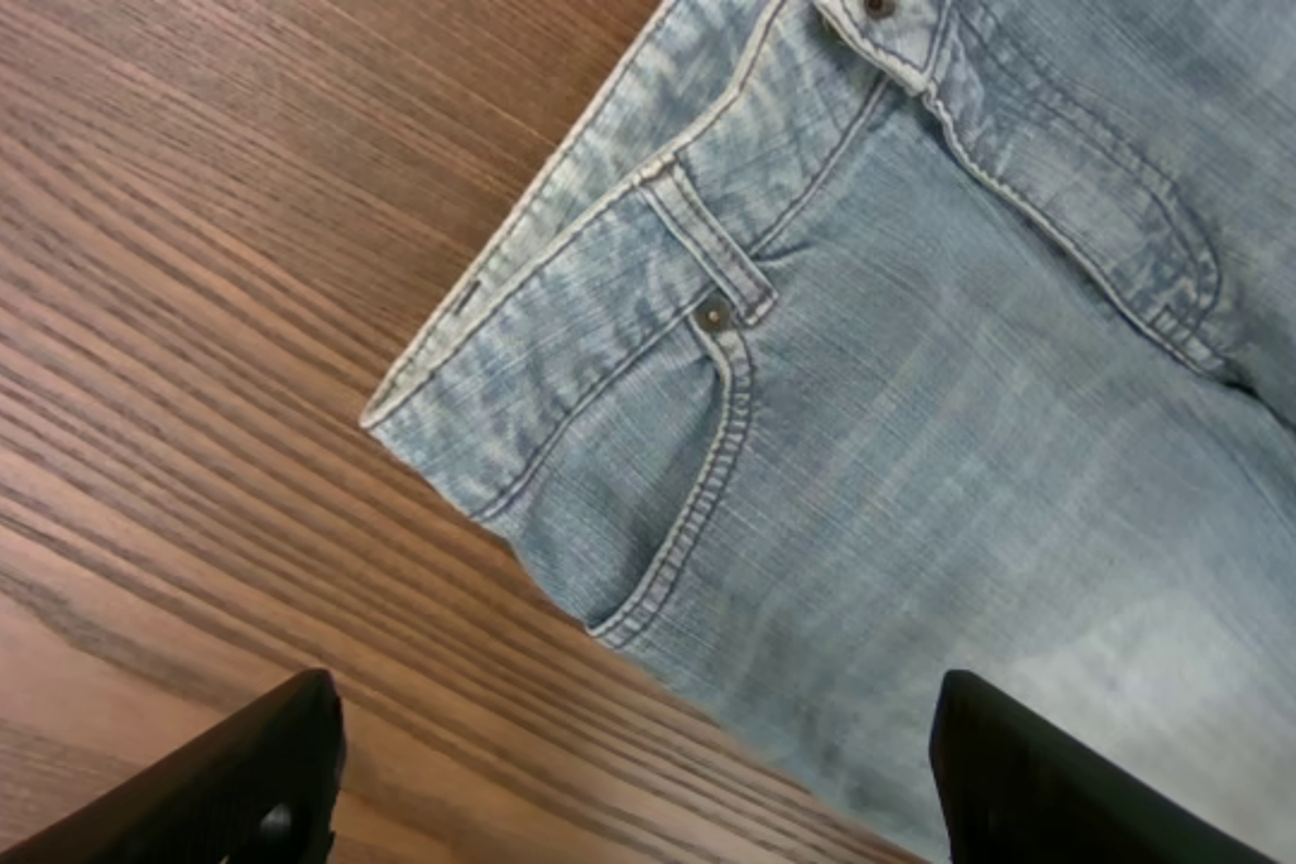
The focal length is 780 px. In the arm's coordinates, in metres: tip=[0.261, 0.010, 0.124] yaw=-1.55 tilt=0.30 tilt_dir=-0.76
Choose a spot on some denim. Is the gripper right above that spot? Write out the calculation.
Denim: pixel (1014, 457)
Spot straight below the gripper: (544, 451)
Gap right in the picture: about 0.153 m
Gap up in the picture: about -0.011 m
Picture right, in the arm's axes = (cos(yaw), sin(yaw)) = (cos(-1.55), sin(-1.55)) = (0.021, -1.000)
Picture up, in the arm's axes = (-sin(yaw), cos(yaw)) = (1.000, 0.021)
Move = gap right * picture right + gap up * picture up = 0.153 * (0.021, -1.000) + (-0.011) * (1.000, 0.021) = (-0.008, -0.153) m
Goal = tip + move = (0.261, 0.010) + (-0.008, -0.153) = (0.253, -0.143) m
Length of the move = sqrt((-0.008)^2 + (-0.153)^2) = 0.153 m
Lined up (within 0.02 m)? 0.153 >= 0.02, so no
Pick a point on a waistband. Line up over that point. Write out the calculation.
Waistband: pixel (634, 231)
Spot straight below the gripper: (544, 451)
Gap right in the picture: about 0.025 m
Gap up in the picture: about 0.058 m
Picture right, in the arm's axes = (cos(yaw), sin(yaw)) = (cos(-1.55), sin(-1.55)) = (0.021, -1.000)
Picture up, in the arm's axes = (-sin(yaw), cos(yaw)) = (1.000, 0.021)
Move = gap right * picture right + gap up * picture up = 0.025 * (0.021, -1.000) + 0.058 * (1.000, 0.021) = (0.059, -0.024) m
Goal = tip + move = (0.261, 0.010) + (0.059, -0.024) = (0.320, -0.014) m
Length of the move = sqrt(0.059^2 + (-0.024)^2) = 0.064 m
Lined up before the move (within 0.02 m)? 0.064 >= 0.02, so no
